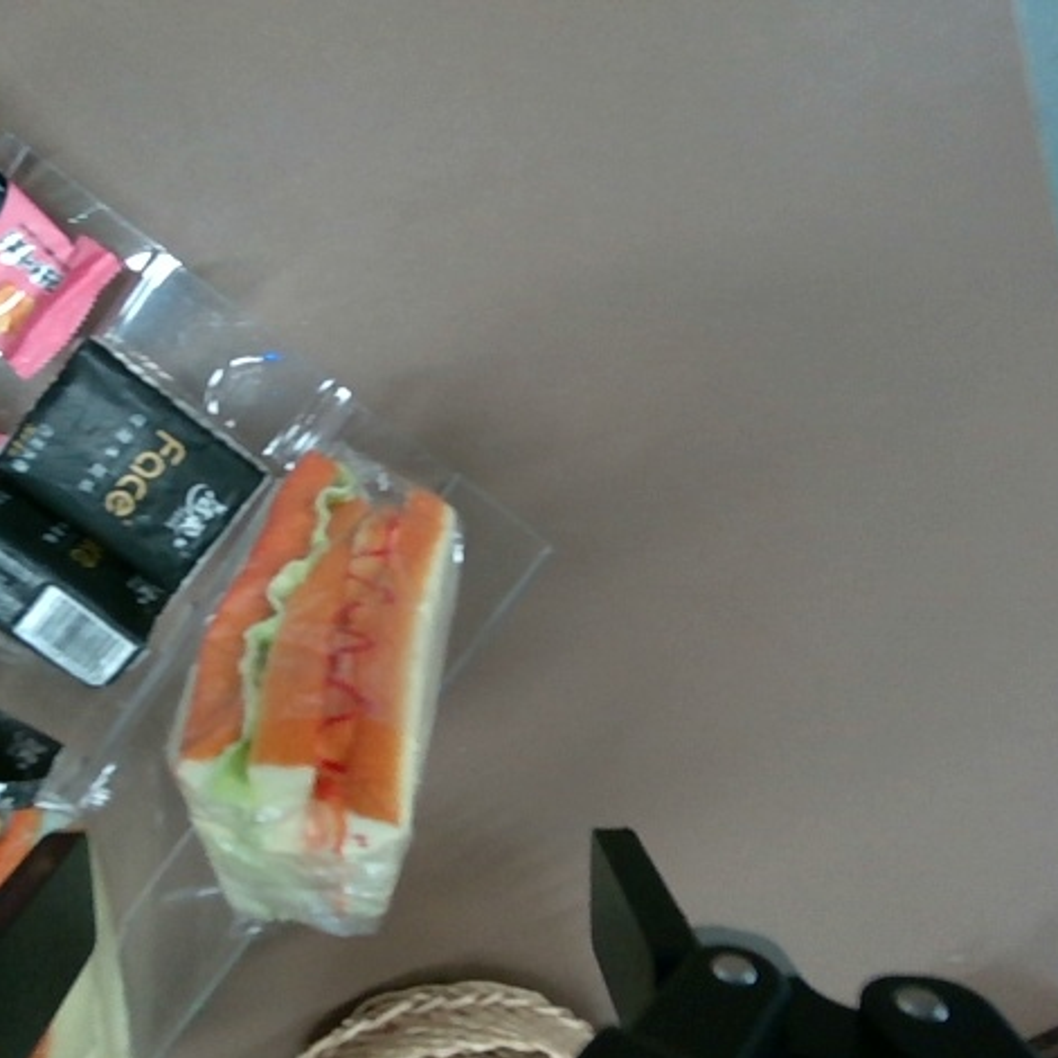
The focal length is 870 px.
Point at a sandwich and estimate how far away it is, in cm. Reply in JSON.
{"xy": [311, 692], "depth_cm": 17.4}
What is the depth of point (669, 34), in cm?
38.5
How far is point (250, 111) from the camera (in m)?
0.372
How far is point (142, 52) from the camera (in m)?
0.362
